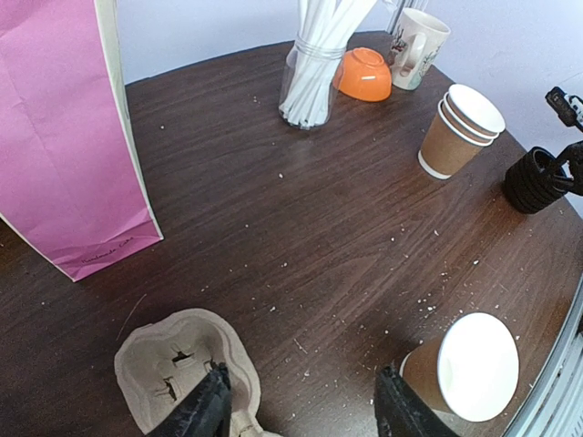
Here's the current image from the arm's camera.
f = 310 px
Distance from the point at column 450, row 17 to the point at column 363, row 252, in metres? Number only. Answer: 0.650
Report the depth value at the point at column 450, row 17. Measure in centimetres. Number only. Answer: 55.9
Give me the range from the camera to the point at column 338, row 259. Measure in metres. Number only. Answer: 0.321
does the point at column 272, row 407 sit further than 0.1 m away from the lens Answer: Yes
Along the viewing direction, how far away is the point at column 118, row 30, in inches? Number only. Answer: 12.4
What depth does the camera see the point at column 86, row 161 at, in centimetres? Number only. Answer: 16.5
